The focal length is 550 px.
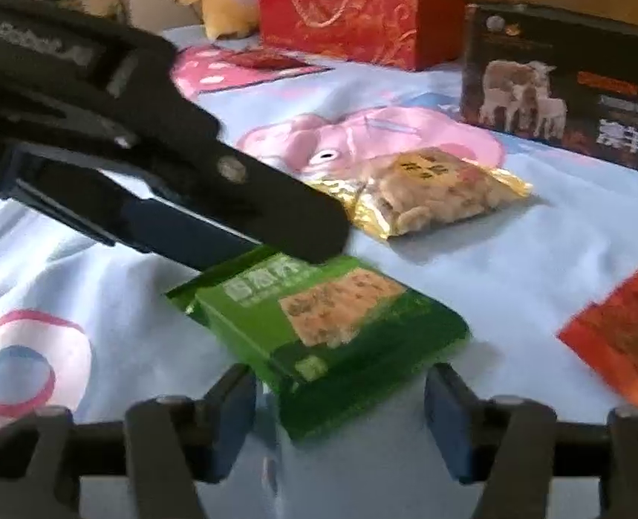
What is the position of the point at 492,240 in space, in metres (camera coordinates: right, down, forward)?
(0.076, -0.008, 0.236)

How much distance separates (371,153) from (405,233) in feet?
0.340

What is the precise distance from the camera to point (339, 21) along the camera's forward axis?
1.754 ft

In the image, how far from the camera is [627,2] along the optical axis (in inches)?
16.89

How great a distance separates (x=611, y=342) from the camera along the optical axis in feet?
0.514

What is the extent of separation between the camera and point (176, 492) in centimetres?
6.7

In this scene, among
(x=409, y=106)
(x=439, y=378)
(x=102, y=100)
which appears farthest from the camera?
(x=409, y=106)

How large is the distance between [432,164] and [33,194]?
177mm

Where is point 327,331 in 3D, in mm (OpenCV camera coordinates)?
(2, 21, 161)

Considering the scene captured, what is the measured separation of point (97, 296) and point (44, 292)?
2.6cm

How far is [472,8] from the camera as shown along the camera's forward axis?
0.330 m

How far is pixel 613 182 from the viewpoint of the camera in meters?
0.287

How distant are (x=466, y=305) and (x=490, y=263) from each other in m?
0.031

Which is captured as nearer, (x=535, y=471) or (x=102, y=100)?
(x=535, y=471)

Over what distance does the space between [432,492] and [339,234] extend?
2.83 inches

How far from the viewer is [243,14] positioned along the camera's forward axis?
24.74 inches

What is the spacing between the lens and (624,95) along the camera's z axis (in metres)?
0.290

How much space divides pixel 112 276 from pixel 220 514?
121 millimetres

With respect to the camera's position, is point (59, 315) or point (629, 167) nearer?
point (59, 315)

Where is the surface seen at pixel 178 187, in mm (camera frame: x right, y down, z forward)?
(-32, -16, 121)

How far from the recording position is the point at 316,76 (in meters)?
0.474

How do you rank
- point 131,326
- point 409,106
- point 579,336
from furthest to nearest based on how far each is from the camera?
1. point 409,106
2. point 131,326
3. point 579,336

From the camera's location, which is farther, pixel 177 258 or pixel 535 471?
pixel 177 258
